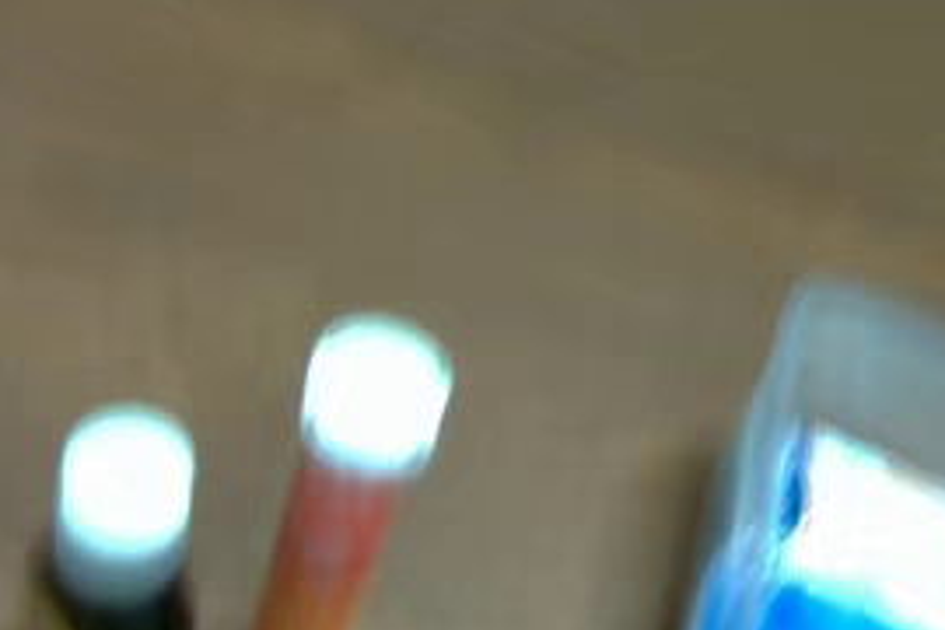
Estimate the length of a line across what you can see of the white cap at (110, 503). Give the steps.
Real size ~ 2.7 cm
Endpoints: (61, 498), (186, 512)
Size in pixels = sqrt((186 - 61)**2 + (512 - 498)**2) = 126 px
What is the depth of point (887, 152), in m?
0.696
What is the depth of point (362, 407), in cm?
27.6
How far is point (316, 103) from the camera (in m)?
0.614
